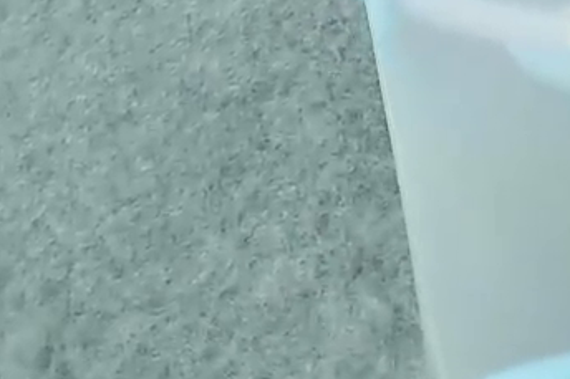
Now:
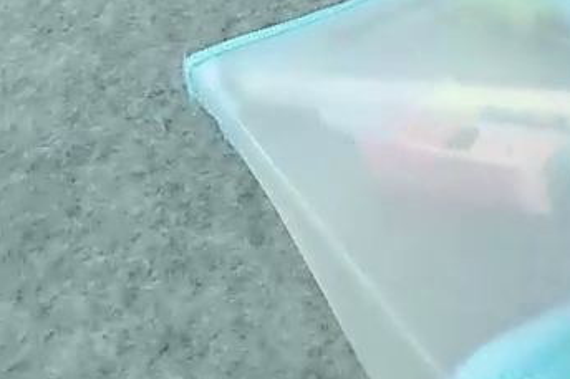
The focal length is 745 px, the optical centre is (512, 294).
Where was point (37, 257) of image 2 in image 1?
[232, 190]
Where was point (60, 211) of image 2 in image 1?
[249, 145]
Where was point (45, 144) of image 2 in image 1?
[229, 82]
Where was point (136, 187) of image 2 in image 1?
[317, 118]
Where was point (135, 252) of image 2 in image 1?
[321, 181]
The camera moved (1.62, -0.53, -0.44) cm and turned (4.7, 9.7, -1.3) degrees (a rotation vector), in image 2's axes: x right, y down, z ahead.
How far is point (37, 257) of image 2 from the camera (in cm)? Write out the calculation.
Same point in image 1: (232, 190)
Lens distortion: small
With the camera's turn undone = (232, 190) rotated by (-4.7, -9.7, 1.3) degrees = (82, 238)
Parallax in x = 82 - 37 = 45 px
Pixels from centre = 82 - 512 = -430 px
Depth = (focal length · move right - pixels from centre · move ahead) / parallax = (745 · 1.62 - (-430) · (-0.44)) / 45 = (1206.9 - 189.2) / 45 = 1017.7 / 45 = 22.6 cm
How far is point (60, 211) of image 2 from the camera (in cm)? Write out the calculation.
Same point in image 1: (249, 145)
Lens distortion: small
With the camera's turn undone = (249, 145) rotated by (-4.7, -9.7, 1.3) degrees = (105, 191)
Parallax in x = 105 - 60 = 45 px
Pixels from centre = 105 - 512 = -407 px
Depth = (focal length · move right - pixels from centre · move ahead) / parallax = (745 · 1.62 - (-407) · (-0.44)) / 45 = (1206.9 - 179.08) / 45 = 1027.82 / 45 = 22.8 cm
